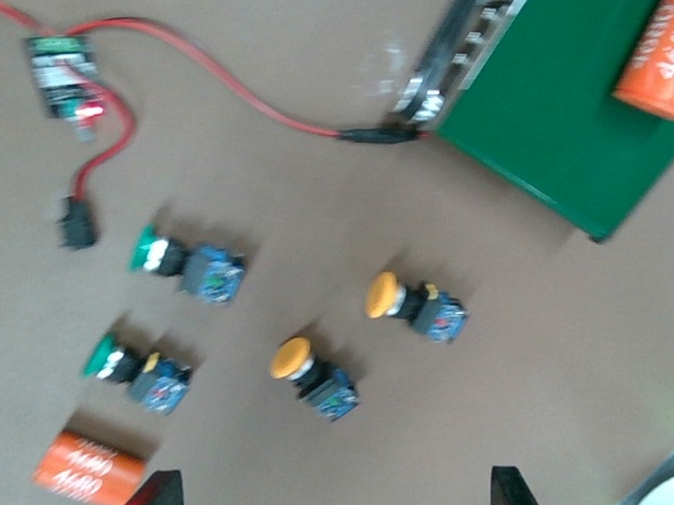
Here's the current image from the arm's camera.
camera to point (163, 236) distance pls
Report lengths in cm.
41.4 cm.

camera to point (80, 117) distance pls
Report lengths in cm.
37.0 cm.

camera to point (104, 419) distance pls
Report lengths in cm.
47.9 cm.

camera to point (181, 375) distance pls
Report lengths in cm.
44.9 cm.

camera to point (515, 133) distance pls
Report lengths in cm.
32.7 cm.

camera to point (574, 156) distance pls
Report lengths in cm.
33.3 cm.

